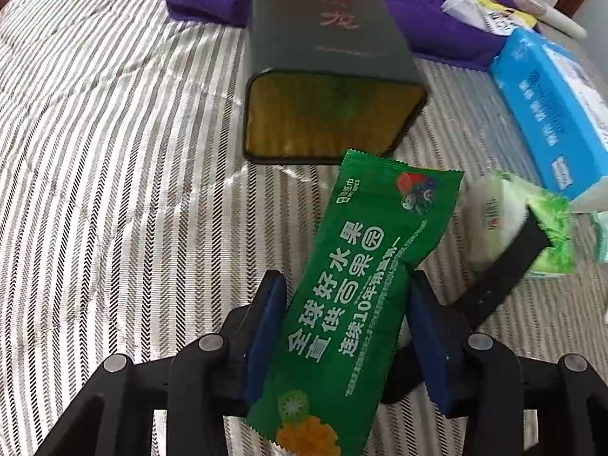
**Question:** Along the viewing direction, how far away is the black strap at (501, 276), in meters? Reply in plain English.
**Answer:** The black strap at (501, 276) sits 0.154 m from the camera.

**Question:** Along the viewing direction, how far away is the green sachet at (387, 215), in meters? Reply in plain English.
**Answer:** The green sachet at (387, 215) sits 0.120 m from the camera.

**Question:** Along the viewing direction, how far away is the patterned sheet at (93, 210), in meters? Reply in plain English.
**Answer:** The patterned sheet at (93, 210) sits 0.128 m from the camera.

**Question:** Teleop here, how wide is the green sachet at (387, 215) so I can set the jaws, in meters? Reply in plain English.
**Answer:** Edge to edge, the green sachet at (387, 215) spans 0.038 m.

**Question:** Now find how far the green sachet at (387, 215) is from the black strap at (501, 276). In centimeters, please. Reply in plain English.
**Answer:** Going straight from the black strap at (501, 276) to the green sachet at (387, 215) covers 8.1 cm.

